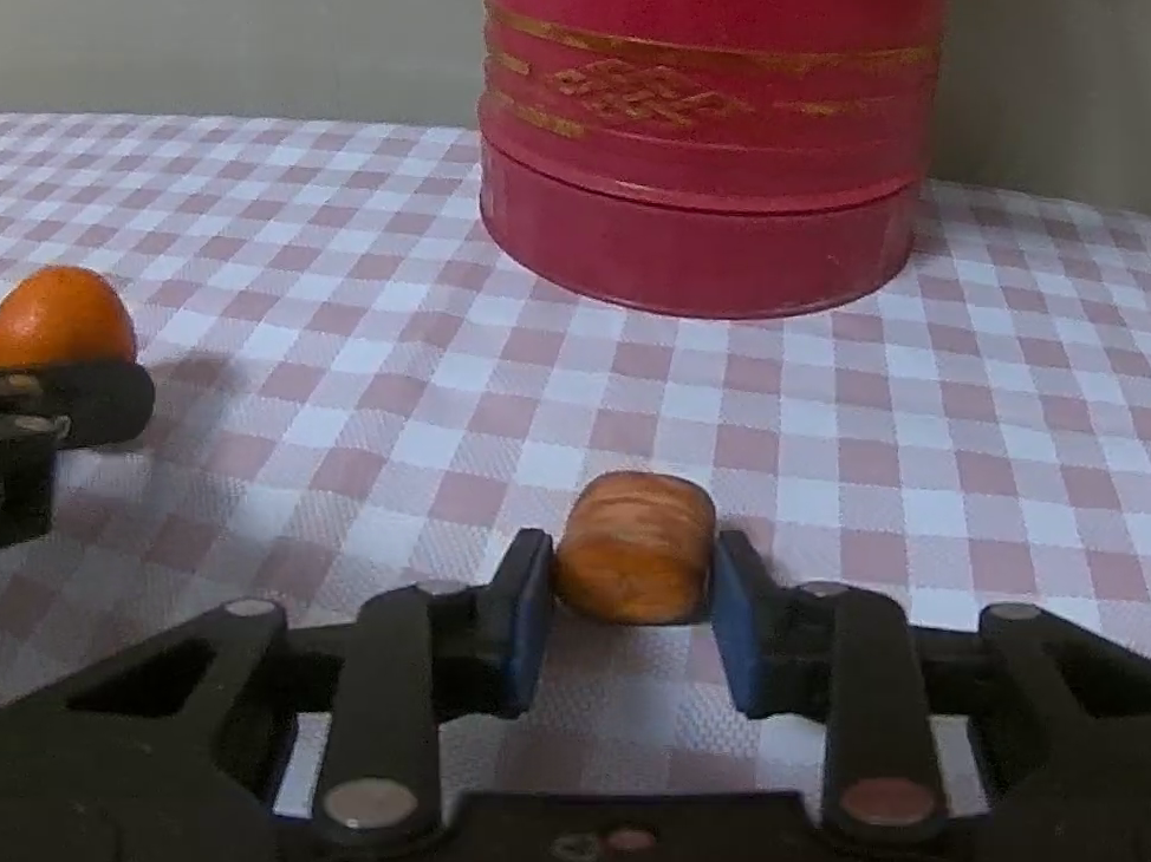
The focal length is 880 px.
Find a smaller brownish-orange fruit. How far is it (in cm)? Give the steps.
Position in the image: (637, 541)
Edge pixels: (623, 622), (645, 473)
Size in the image = sqrt((645 - 623)**2 + (622 - 473)**2) = 151 px
Actual size ~ 2.5 cm
Depth = focal length * actual size / size in the image = 880 * 2.5 / 151 = 14.6 cm
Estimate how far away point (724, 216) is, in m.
0.233
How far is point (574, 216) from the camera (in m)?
0.245
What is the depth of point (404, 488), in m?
0.188
